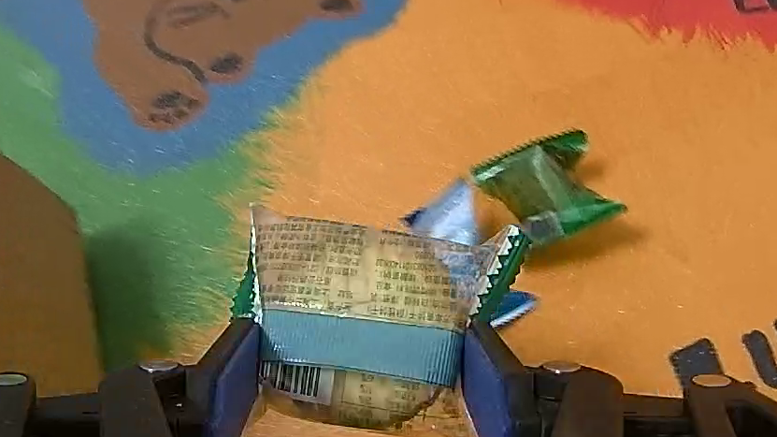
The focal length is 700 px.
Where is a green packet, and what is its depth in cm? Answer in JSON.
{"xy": [534, 181], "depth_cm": 28.4}
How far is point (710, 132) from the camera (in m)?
0.321
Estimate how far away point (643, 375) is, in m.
0.264
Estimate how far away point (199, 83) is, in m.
0.388
